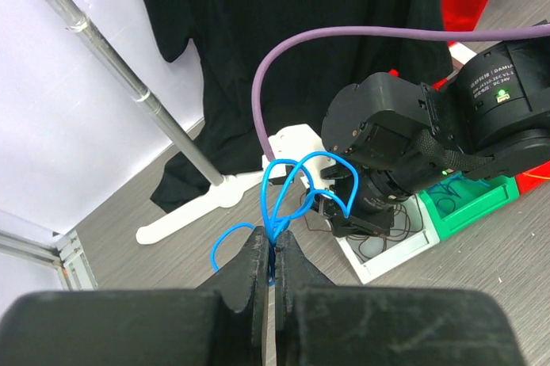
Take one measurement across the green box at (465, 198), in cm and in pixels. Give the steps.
Physical size ≈ 11.8 cm
Edge pixels: (430, 216), (511, 177)
Apparent size = √((511 − 430)² + (216 − 177)²) = 90 px
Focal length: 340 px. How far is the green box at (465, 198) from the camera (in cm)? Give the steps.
Distance from the camera = focal length × physical size ÷ apparent size = 340 × 11.8 ÷ 90 = 44.6 cm
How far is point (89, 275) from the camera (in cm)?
66.2
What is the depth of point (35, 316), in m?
0.033
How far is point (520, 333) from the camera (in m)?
0.416
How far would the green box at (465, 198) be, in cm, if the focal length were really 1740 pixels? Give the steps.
Distance from the camera = focal length × physical size ÷ apparent size = 1740 × 11.8 ÷ 90 = 228.1 cm
